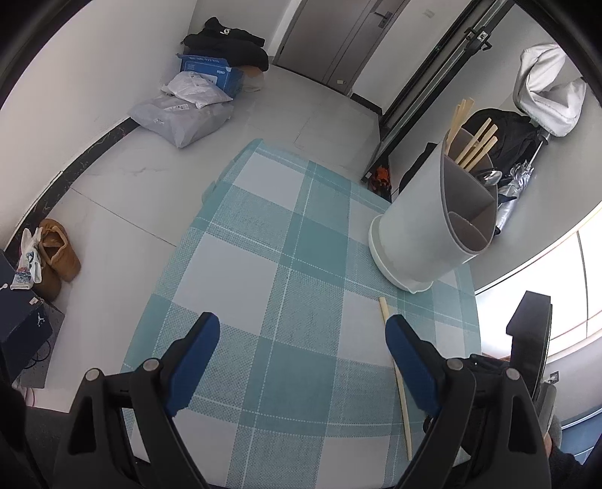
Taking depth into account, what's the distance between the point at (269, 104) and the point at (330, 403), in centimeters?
153.1 centimeters
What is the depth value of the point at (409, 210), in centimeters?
21.1 centimeters
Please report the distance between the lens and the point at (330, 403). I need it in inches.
6.6 inches
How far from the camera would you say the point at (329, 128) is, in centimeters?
132.5 centimeters
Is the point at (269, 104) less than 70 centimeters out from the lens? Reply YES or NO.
NO
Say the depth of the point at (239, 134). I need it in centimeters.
95.5 centimeters
